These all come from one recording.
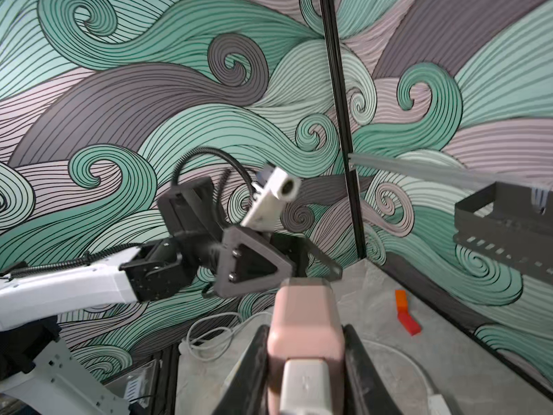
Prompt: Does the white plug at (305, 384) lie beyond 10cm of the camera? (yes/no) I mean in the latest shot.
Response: No

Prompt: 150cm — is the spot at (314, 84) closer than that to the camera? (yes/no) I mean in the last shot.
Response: Yes

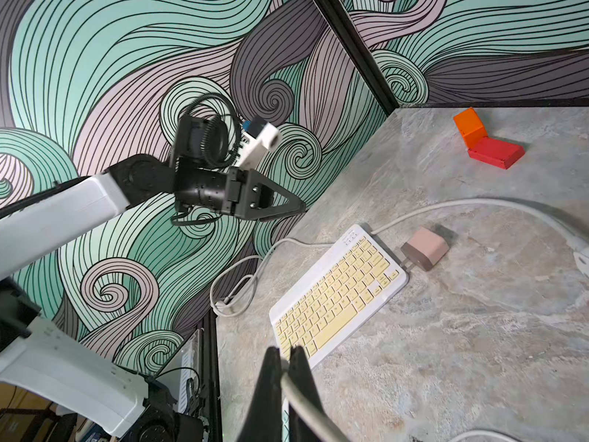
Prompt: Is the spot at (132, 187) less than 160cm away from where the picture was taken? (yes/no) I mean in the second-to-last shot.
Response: Yes

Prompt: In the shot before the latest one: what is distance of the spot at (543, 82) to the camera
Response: Approximately 31.3cm

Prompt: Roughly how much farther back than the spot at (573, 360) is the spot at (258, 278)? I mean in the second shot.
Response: Approximately 41.9cm

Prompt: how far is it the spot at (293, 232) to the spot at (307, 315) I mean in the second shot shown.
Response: Approximately 24.7cm

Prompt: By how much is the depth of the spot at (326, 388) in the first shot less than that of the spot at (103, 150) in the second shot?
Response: 45.0cm

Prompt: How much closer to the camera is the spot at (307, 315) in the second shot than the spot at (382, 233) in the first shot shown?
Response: 34.2cm

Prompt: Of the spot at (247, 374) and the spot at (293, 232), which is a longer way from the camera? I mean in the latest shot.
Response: The spot at (293, 232)

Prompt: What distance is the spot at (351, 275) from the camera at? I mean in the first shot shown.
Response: Approximately 86.6cm

